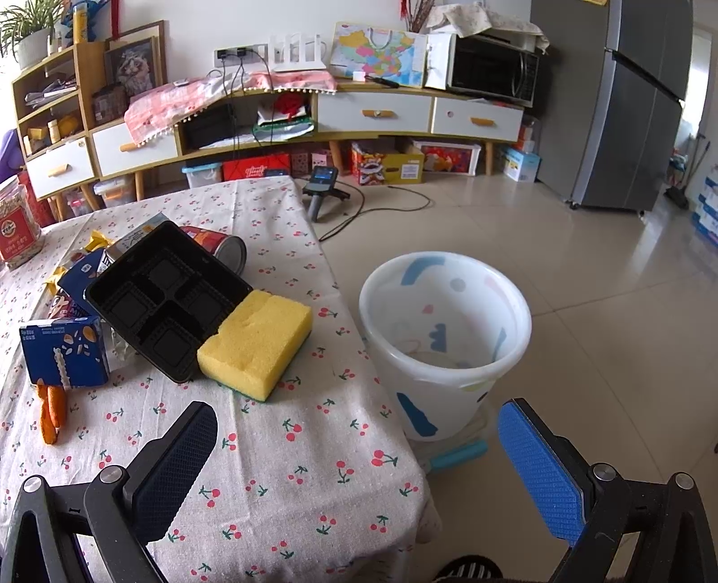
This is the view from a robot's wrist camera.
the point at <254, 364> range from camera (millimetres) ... 226
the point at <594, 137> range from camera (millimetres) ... 1016
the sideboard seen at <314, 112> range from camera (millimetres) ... 1119
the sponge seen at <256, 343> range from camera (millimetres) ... 241
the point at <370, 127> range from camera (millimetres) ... 1203
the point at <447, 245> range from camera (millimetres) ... 1007
